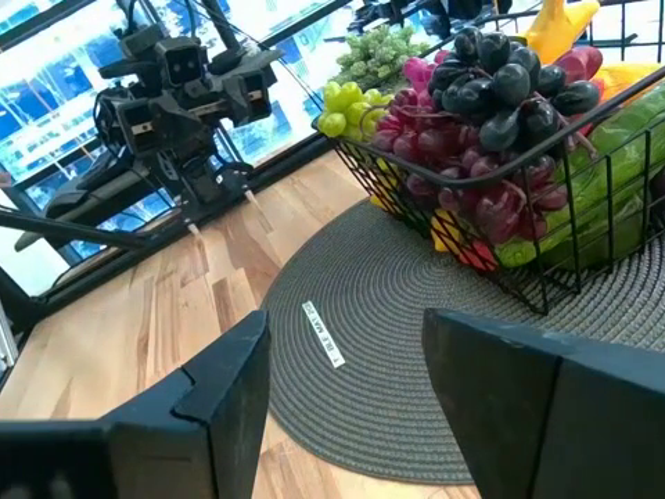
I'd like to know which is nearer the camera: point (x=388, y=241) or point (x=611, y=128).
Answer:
Point (x=611, y=128) is closer.
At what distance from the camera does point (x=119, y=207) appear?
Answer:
Estimated at 105.2 cm.
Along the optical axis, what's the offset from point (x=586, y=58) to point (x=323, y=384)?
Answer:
Point (x=323, y=384) is 4.9 cm farther back.
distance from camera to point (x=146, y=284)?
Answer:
That's 63.7 cm.
